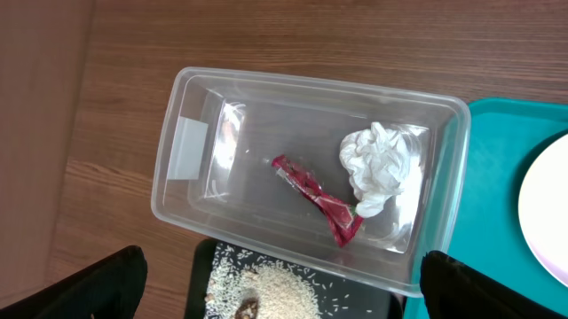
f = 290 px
[request] left or right to line up w/ the red wrapper near (x=343, y=221)?
[reply] Right
[request] What forward distance along the gripper's axis separates the fingertips from the red wrapper near (x=343, y=221)?
[reply] Approx. 21.3cm
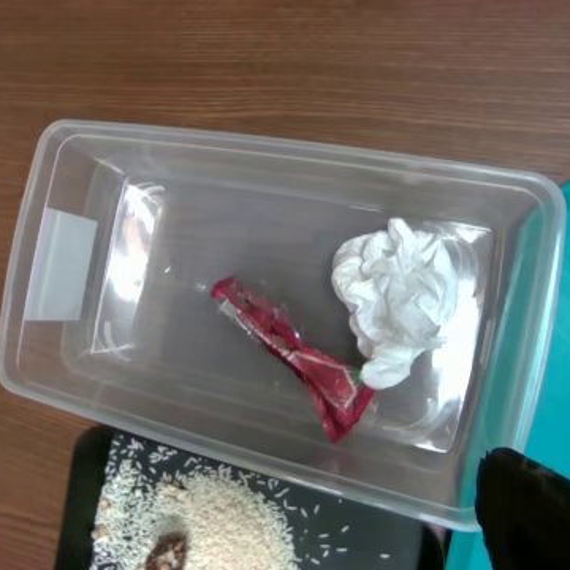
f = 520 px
[request] left or right to line up w/ the red wrapper near (x=339, y=395)?
[reply] Right
[request] What forward distance along the gripper's axis separates the fingertips from the red wrapper near (x=339, y=395)?
[reply] Approx. 21.3cm
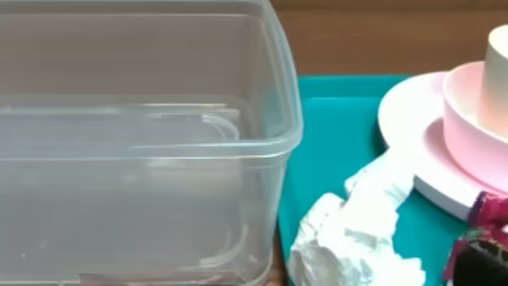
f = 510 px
[request] left or right to line up w/ the red snack wrapper near (x=505, y=225)?
[reply] Right
[request] What forward distance along the gripper's axis separates the fingertips from the white napkin near (x=359, y=283)?
[reply] Approx. 8.9cm
